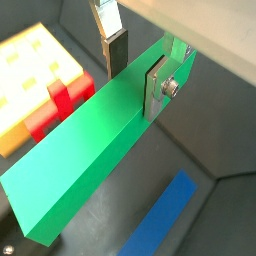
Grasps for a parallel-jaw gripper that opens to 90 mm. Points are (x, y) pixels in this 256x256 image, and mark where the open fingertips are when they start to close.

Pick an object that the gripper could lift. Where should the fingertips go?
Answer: [[40, 99], [78, 104]]

